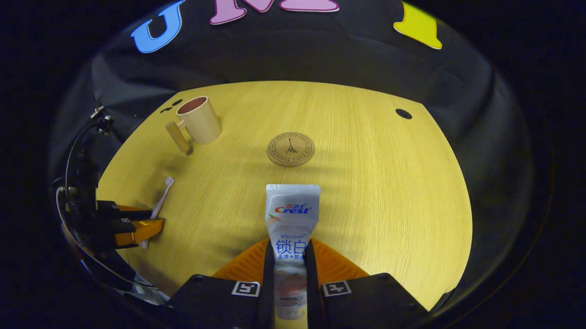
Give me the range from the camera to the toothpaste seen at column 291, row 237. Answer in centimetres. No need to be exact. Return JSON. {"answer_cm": 12}
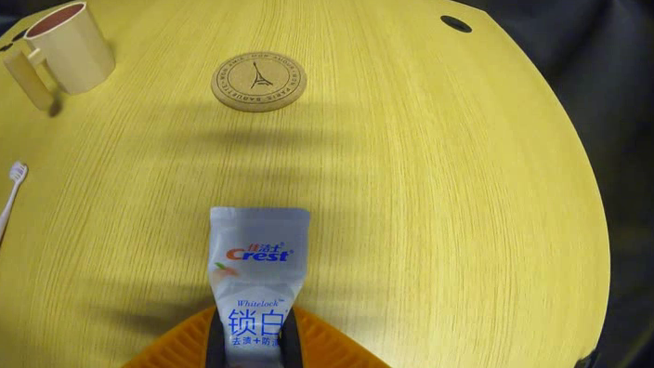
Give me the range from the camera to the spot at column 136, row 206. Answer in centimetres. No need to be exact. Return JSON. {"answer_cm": 19}
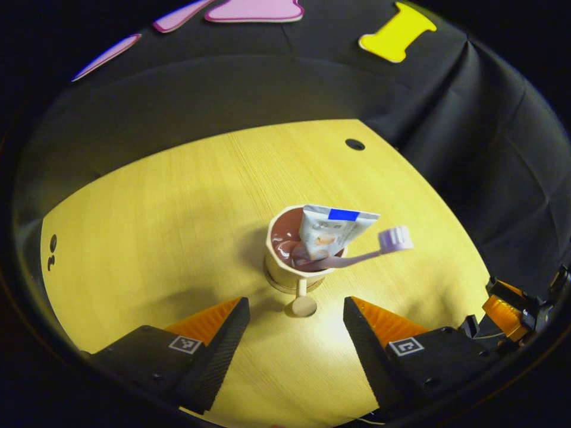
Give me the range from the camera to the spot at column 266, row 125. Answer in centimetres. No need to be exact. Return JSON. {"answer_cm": 39}
